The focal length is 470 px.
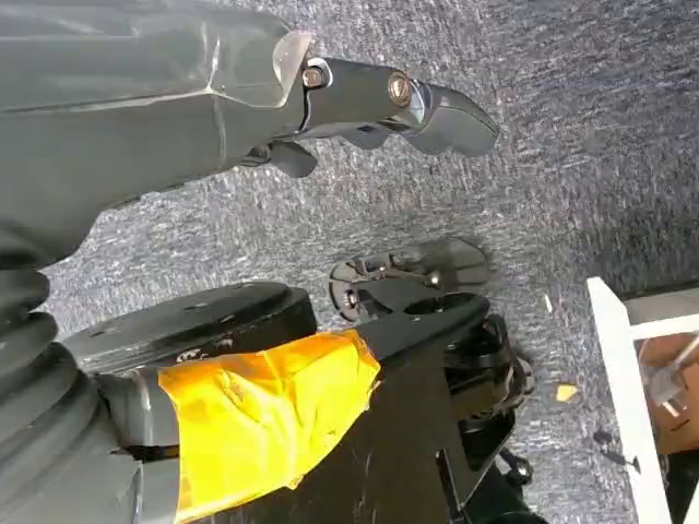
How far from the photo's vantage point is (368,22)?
593 millimetres

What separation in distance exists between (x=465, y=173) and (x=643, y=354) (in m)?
0.306

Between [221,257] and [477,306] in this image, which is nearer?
[477,306]

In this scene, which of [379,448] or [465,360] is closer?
[379,448]

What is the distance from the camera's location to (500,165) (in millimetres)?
573

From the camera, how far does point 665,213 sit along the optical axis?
0.517 metres

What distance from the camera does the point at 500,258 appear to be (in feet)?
1.955

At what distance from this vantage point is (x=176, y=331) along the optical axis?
0.152 metres

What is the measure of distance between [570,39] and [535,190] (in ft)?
0.572

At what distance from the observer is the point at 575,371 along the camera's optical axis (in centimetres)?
59.1

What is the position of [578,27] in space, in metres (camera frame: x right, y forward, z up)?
(0.260, 0.513, 0.266)

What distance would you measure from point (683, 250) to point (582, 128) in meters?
0.184

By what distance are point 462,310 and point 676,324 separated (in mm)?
318

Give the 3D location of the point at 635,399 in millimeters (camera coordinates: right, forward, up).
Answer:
(304, 476, -146)

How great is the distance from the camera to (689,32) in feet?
1.566

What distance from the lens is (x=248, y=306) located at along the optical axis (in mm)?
167

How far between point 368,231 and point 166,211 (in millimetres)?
344

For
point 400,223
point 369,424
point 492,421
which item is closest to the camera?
point 369,424

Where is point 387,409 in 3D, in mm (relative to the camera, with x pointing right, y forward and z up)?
(15, 190, -60)

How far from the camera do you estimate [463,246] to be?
60.3 centimetres

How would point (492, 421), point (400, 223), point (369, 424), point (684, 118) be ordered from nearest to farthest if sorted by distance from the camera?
1. point (369, 424)
2. point (492, 421)
3. point (684, 118)
4. point (400, 223)

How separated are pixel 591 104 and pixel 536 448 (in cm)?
45.5

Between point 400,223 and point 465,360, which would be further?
point 400,223
